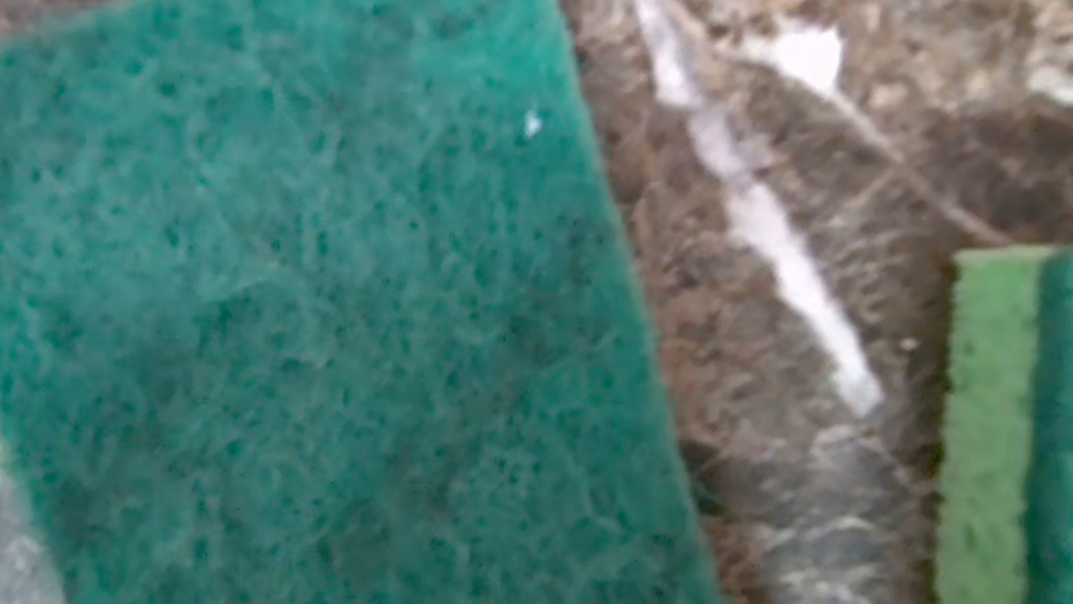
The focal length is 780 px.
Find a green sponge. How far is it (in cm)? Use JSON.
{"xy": [257, 212], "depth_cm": 7.9}
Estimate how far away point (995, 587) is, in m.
0.090
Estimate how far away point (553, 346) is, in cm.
8.0
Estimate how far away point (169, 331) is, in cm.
8.1
